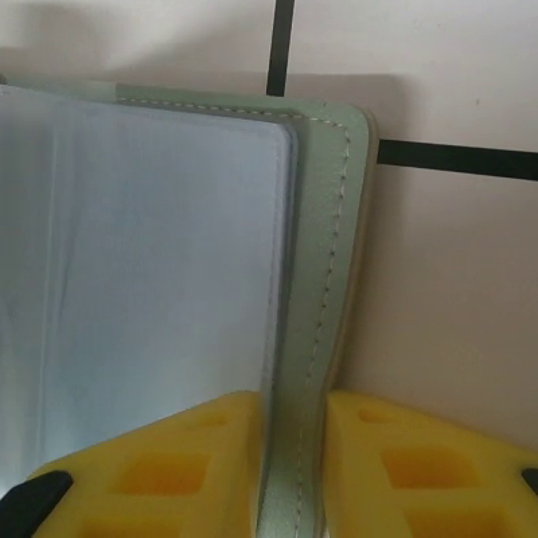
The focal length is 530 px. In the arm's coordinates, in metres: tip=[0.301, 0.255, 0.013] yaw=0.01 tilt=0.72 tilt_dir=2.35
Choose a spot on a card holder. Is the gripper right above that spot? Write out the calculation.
Card holder: at (330, 269)
Going straight down, the gripper lands at: (293, 417)
Error right in the image ≈ 0.008 m
Error up in the image ≈ 0.026 m
Image right, in the arm's axes = (cos(yaw), sin(yaw)) = (cos(0.01), sin(0.01)) = (1.000, 0.010)
Image up, in the arm's axes = (-sin(yaw), cos(yaw)) = (-0.010, 1.000)
Move = error right × image right + error up × image up = 0.008 × (1.000, 0.010) + 0.026 × (-0.010, 1.000) = (0.008, 0.026) m
Target = tip + move = (0.301, 0.255) + (0.008, 0.026) = (0.309, 0.281) m
Length of the move = √(0.008² + 0.026²) = 0.027 m
Lined up (within 0.02 m)? 0.027 ≥ 0.02, so no
